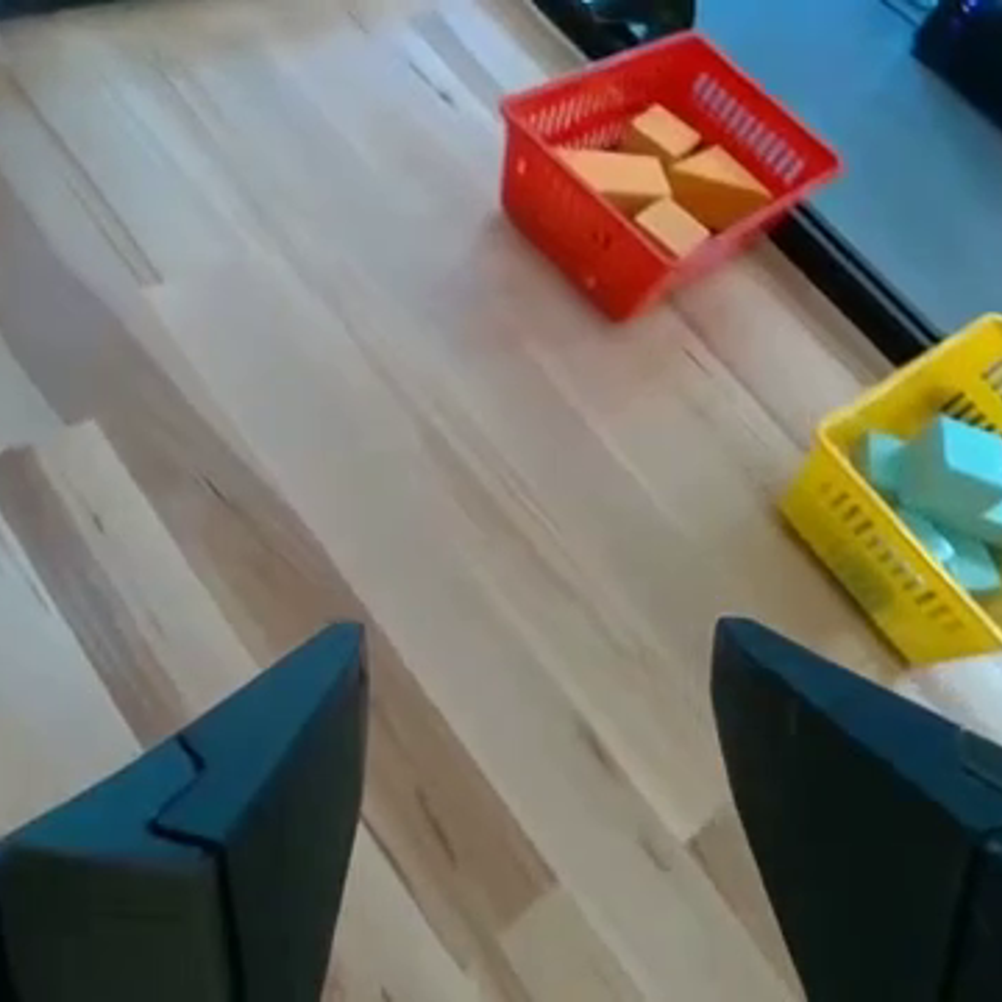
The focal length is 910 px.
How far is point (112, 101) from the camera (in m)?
0.428
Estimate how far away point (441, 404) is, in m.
0.386
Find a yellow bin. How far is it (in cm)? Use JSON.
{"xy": [983, 379], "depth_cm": 43.6}
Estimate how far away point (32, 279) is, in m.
0.364
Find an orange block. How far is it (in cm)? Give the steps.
Position in the image: (716, 190)
Edges: (685, 159), (742, 216)
Size in pixels = √((742 − 685)² + (216 − 159)²) = 81 px
Physical size ≈ 4.1 cm
Depth = focal length × physical size / size in pixels = 910 × 4.1 / 81 = 46.1 cm
